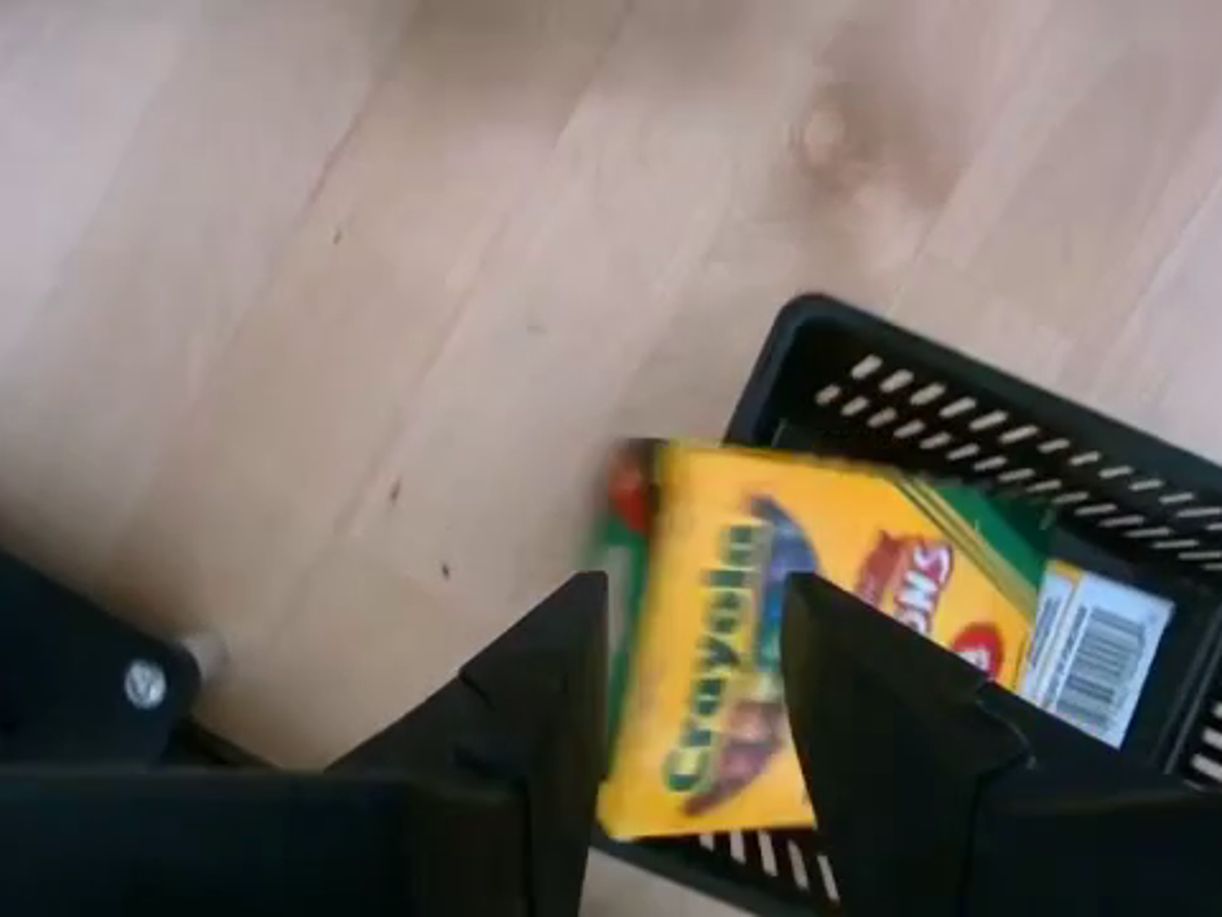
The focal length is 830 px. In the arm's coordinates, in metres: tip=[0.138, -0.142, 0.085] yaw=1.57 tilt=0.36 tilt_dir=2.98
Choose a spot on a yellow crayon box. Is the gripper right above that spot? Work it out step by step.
Yellow crayon box: pixel (703, 599)
Spot straight below the gripper: (654, 568)
Offset right in the image ~ 0.010 m
Offset up in the image ~ -0.007 m
Image right, in the arm's axes = (cos(yaw), sin(yaw)) = (cos(1.57), sin(1.57)) = (0.001, 1.000)
Image up, in the arm's axes = (-sin(yaw), cos(yaw)) = (-1.000, 0.001)
Move = offset right * image right + offset up * image up = 0.010 * (0.001, 1.000) + (-0.007) * (-1.000, 0.001) = (0.007, 0.010) m
Target = tip + move = (0.138, -0.142) + (0.007, 0.010) = (0.145, -0.132) m
Length of the move = sqrt(0.007**2 + 0.010**2) = 0.012 m
Lined up (within 0.02 m)? 0.012 < 0.02, so yes
